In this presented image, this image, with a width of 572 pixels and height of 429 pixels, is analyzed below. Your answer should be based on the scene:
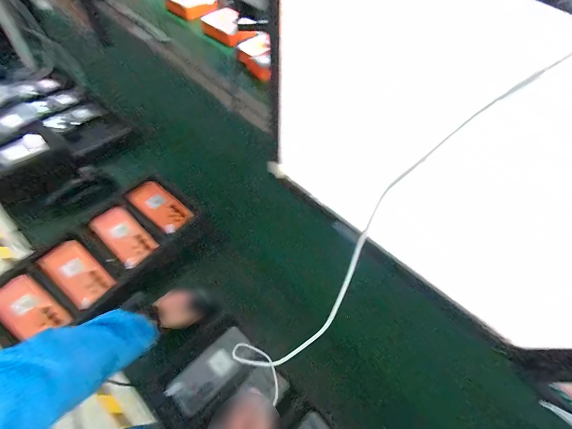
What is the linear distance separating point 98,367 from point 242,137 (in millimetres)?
738

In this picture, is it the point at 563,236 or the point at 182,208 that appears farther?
the point at 182,208

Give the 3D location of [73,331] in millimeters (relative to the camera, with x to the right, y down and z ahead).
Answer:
(-304, 168, 411)

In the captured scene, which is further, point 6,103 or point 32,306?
point 6,103

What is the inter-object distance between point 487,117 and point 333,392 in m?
0.556

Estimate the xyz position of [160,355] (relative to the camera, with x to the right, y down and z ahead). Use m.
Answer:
(-0.257, 0.289, 0.590)

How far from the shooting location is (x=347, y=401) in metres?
0.572

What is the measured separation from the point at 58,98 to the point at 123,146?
323 mm

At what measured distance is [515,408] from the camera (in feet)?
1.663

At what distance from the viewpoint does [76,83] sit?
1.011m

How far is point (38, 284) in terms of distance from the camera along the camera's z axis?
62.8cm

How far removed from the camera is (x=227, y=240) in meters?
0.756

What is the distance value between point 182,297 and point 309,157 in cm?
45.1

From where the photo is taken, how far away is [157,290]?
25.99 inches

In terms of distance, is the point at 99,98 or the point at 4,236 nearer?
the point at 99,98

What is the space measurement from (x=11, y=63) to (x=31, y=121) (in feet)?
1.530

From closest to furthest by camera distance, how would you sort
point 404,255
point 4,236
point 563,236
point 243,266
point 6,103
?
point 563,236 → point 404,255 → point 243,266 → point 6,103 → point 4,236

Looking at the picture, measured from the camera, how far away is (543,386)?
30.2cm

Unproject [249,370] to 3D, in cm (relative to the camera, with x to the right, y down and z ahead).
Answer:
(-7.4, 31.9, 58.9)

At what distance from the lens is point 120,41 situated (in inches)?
37.63

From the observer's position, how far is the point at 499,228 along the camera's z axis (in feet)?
1.027

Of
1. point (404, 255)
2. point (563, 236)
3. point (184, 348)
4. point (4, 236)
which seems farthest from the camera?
point (4, 236)

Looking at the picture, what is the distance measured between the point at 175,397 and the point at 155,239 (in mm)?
358
